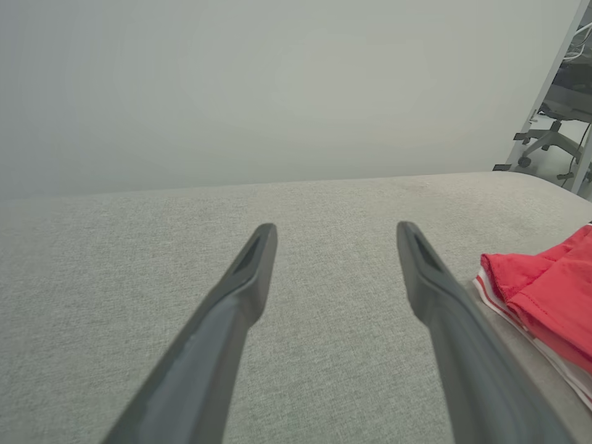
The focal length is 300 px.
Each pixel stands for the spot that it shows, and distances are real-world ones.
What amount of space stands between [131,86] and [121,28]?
73 millimetres

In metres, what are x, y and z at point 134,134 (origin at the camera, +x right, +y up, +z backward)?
(-0.246, 0.135, -0.479)

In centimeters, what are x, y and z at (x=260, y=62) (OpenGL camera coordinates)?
(-5.4, 24.6, -46.2)

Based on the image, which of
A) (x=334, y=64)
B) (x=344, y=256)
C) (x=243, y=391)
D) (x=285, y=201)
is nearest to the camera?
(x=243, y=391)

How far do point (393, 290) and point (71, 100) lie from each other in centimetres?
48.8

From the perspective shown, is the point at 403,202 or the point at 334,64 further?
the point at 334,64

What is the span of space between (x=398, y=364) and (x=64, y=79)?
0.520 m

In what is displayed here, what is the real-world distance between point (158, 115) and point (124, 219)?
0.240m

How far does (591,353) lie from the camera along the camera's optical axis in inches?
6.61

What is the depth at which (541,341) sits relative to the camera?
7.85 inches

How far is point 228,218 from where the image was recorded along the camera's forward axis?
1.018 feet

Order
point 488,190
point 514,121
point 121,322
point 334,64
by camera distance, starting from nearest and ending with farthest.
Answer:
point 121,322
point 488,190
point 334,64
point 514,121

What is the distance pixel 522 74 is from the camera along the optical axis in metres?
0.570

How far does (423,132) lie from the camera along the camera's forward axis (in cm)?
59.7

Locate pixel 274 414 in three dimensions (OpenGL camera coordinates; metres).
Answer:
(-0.011, -0.105, -0.167)

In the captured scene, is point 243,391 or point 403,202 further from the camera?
point 403,202

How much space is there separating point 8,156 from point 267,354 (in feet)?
1.667

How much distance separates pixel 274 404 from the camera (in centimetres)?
17.1

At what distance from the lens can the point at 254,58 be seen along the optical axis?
457 mm

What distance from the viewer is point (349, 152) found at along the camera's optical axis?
1.924 feet

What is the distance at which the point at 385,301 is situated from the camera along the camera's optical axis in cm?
23.3

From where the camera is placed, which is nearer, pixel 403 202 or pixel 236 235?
pixel 236 235

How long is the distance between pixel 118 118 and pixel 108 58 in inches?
3.28
